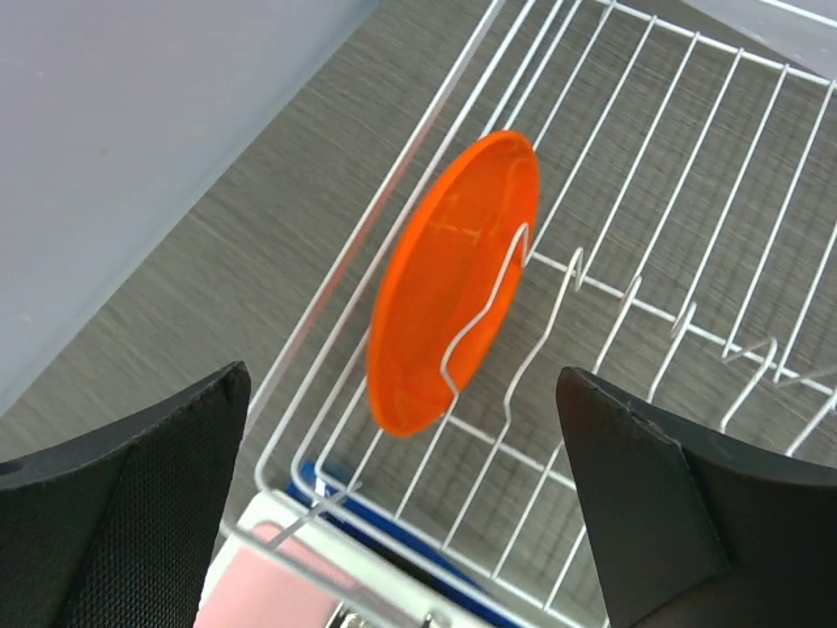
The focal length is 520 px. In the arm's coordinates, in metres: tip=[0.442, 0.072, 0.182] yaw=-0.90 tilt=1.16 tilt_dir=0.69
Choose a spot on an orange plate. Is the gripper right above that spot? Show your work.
Orange plate: at (449, 255)
Going straight down, the gripper lands at: (421, 415)
Offset right in the picture ≈ 0.014 m
Offset up in the picture ≈ 0.071 m
Picture right, in the arm's axes = (cos(yaw), sin(yaw)) = (cos(-0.90), sin(-0.90)) = (0.622, -0.783)
Picture up, in the arm's axes = (-sin(yaw), cos(yaw)) = (0.783, 0.622)
Move = offset right × picture right + offset up × picture up = 0.014 × (0.622, -0.783) + 0.071 × (0.783, 0.622) = (0.064, 0.033) m
Target = tip + move = (0.442, 0.072) + (0.064, 0.033) = (0.506, 0.105) m
Length of the move = √(0.064² + 0.033²) = 0.072 m
Lined up (within 0.02 m)? 0.072 ≥ 0.02, so no
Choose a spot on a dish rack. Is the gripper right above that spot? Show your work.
Dish rack: at (678, 278)
Going straight down, the gripper lands at: (421, 415)
Offset right in the picture ≈ 0.157 m
Offset up in the picture ≈ 0.086 m
Picture right, in the arm's axes = (cos(yaw), sin(yaw)) = (cos(-0.90), sin(-0.90)) = (0.622, -0.783)
Picture up, in the arm's axes = (-sin(yaw), cos(yaw)) = (0.783, 0.622)
Move = offset right × picture right + offset up × picture up = 0.157 × (0.622, -0.783) + 0.086 × (0.783, 0.622) = (0.165, -0.069) m
Target = tip + move = (0.442, 0.072) + (0.165, -0.069) = (0.607, 0.003) m
Length of the move = √(0.165² + (-0.069)²) = 0.179 m
Lined up (within 0.02 m)? 0.179 ≥ 0.02, so no
